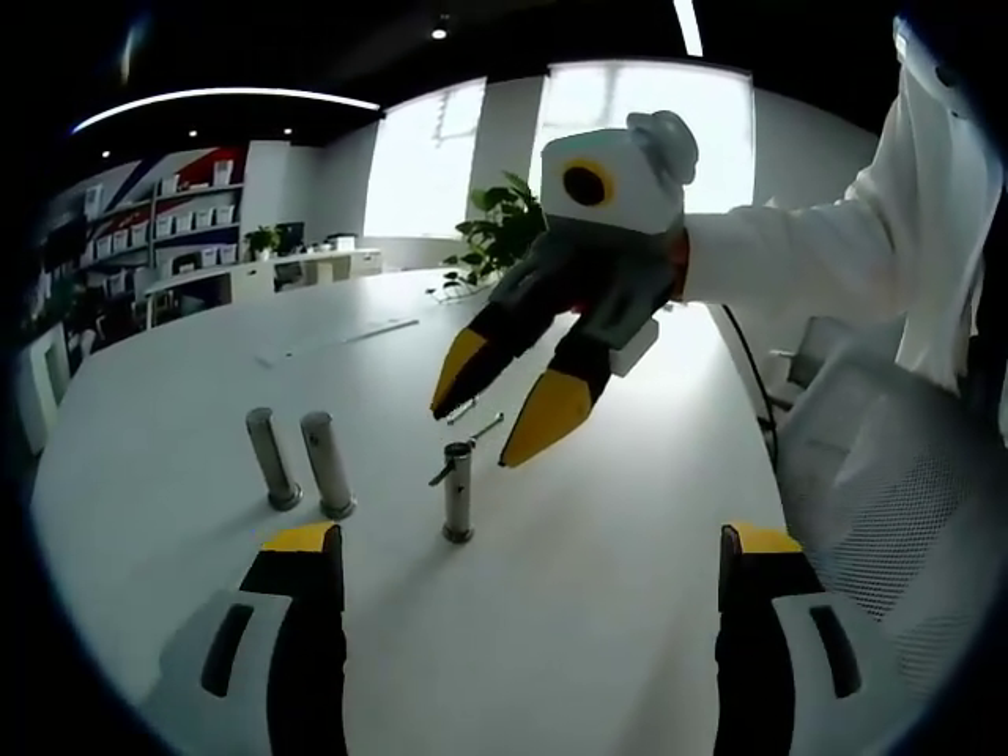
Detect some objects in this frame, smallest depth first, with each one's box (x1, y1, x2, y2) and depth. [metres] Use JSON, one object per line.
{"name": "metal cylinder", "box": [443, 443, 474, 543], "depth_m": 0.152}
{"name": "metal cylinder", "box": [246, 408, 302, 512], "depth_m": 0.165}
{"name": "metal cylinder", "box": [301, 411, 356, 521], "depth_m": 0.171}
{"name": "green potted plant", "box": [443, 172, 545, 290], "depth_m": 0.807}
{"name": "green potted plant", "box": [244, 225, 280, 260], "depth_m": 2.188}

